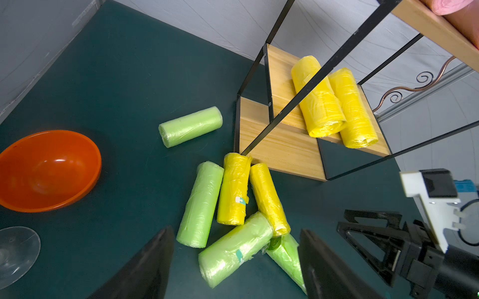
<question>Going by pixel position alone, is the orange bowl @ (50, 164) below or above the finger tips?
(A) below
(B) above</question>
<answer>(B) above</answer>
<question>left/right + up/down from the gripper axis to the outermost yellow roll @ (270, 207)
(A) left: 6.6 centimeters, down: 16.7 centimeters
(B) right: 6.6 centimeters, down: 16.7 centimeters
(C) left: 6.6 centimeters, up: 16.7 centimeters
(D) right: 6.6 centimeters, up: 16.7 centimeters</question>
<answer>(B) right: 6.6 centimeters, down: 16.7 centimeters</answer>
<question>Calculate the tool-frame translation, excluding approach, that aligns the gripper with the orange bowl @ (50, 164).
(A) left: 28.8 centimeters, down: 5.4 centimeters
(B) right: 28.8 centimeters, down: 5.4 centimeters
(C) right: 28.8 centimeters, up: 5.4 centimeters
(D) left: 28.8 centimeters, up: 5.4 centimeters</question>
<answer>(A) left: 28.8 centimeters, down: 5.4 centimeters</answer>
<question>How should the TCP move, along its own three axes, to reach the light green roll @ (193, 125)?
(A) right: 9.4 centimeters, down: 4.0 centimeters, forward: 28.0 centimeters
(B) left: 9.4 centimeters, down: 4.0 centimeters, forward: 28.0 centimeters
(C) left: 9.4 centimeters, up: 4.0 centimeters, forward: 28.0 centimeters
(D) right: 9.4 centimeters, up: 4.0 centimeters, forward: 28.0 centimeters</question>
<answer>(B) left: 9.4 centimeters, down: 4.0 centimeters, forward: 28.0 centimeters</answer>
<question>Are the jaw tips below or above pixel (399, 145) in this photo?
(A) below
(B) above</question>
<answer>(A) below</answer>
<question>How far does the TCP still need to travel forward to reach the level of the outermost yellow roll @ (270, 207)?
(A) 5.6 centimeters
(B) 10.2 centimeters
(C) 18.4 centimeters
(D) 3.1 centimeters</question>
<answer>(C) 18.4 centimeters</answer>
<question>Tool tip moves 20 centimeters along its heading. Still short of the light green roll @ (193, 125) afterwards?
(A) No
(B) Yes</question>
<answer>(B) Yes</answer>
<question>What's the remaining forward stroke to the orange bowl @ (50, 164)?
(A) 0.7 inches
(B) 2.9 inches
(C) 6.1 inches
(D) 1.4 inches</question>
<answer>(C) 6.1 inches</answer>
